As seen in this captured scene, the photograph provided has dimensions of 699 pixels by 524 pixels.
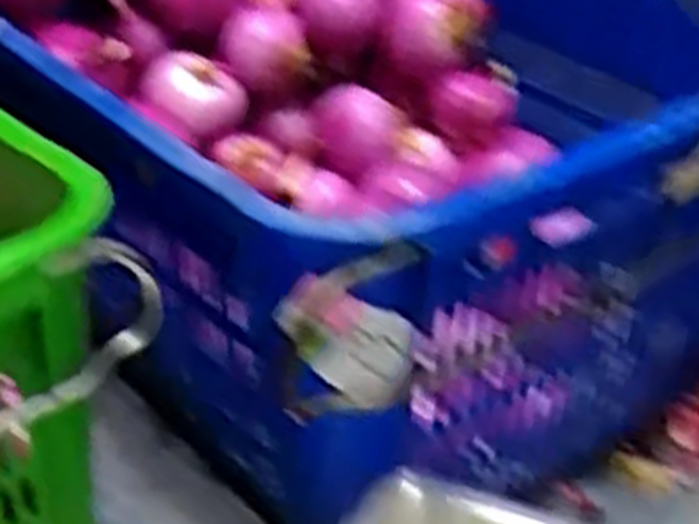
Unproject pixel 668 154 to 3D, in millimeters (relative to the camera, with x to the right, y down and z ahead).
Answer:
(187, -63, 731)

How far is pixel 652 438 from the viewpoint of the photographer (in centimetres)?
89.5

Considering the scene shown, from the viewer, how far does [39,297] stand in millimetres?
614

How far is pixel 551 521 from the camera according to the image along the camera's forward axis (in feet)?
2.190

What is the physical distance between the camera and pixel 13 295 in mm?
599

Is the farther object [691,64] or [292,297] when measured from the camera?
[691,64]

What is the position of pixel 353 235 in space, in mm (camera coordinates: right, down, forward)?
(2, -13, 615)

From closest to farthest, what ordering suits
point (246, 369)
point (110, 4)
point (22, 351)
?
point (22, 351)
point (246, 369)
point (110, 4)

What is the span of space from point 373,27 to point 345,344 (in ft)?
1.320

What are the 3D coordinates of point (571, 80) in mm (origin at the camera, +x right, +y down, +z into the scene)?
(167, -137, 943)

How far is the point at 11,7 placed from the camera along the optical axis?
90.2 centimetres

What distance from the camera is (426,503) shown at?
2.279 ft

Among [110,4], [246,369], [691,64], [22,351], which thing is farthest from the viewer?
[110,4]

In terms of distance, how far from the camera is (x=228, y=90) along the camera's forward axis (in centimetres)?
99.2

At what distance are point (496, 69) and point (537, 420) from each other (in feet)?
1.041

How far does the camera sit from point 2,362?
0.635 metres

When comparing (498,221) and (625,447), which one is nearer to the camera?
(498,221)

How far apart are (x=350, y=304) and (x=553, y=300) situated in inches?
6.59

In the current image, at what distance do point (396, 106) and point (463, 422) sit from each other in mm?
343

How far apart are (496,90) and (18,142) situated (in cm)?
41.7

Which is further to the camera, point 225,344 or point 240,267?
point 225,344

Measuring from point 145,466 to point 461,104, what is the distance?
1.225 ft

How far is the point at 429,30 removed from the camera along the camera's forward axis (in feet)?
3.189
